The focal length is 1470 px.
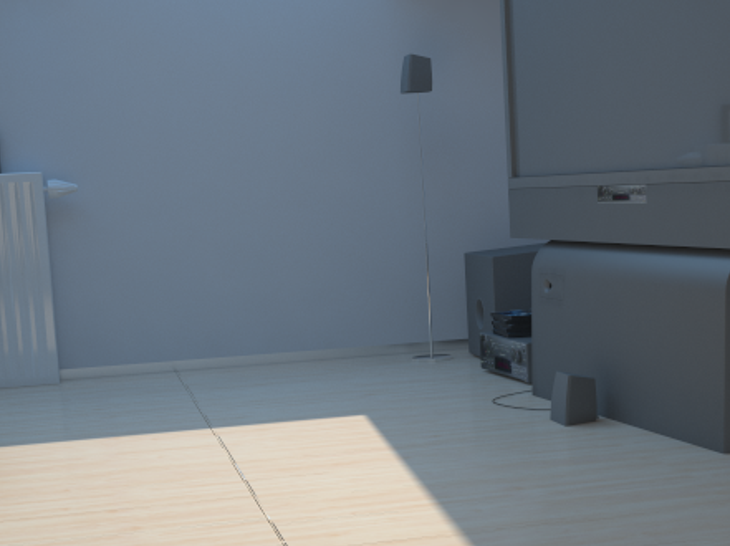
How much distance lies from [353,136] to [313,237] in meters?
0.43

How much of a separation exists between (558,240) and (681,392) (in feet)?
3.27

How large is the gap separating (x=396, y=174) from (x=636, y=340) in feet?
7.31

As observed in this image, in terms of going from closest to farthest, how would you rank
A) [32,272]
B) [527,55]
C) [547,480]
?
[547,480] < [527,55] < [32,272]

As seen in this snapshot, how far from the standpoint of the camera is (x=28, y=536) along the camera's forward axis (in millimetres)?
3061

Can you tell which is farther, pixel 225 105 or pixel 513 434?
pixel 225 105

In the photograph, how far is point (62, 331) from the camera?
5.77 meters

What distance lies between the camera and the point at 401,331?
19.8 feet

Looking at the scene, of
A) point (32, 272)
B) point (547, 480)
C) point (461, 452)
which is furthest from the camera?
point (32, 272)

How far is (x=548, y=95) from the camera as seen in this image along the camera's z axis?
451 centimetres

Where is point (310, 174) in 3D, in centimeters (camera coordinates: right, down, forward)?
(-21, -39, 592)

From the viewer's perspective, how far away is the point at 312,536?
290 centimetres

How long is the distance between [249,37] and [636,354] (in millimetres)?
2531

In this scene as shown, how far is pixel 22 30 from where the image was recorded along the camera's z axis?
569cm

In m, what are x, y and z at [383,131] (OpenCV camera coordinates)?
(0.08, -0.57, 5.97)

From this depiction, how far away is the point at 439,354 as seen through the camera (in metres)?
5.83

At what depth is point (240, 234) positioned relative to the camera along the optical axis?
19.3 ft

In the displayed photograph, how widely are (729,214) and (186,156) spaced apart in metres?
2.84

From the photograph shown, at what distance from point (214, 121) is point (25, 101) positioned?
71cm

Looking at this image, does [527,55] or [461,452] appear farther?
[527,55]

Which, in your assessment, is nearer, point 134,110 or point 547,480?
point 547,480

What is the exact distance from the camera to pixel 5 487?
363 centimetres

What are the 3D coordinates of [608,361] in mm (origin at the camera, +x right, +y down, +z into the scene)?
(686, 249, 4096)
